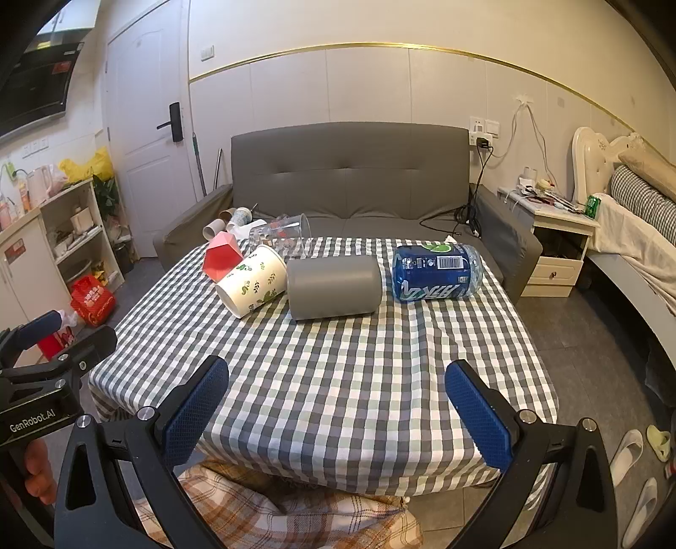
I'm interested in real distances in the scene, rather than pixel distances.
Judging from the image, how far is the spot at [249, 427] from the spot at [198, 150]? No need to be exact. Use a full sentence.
Going straight from the spot at [249, 427] to the spot at [198, 150] covers 1.33 metres.
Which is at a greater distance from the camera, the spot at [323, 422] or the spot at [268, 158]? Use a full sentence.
Between the spot at [323, 422] and the spot at [268, 158], the object deeper in the scene is the spot at [268, 158].
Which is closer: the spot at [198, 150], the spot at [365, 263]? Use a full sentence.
From the camera's viewpoint, the closer of the spot at [198, 150] and the spot at [365, 263] is the spot at [365, 263].
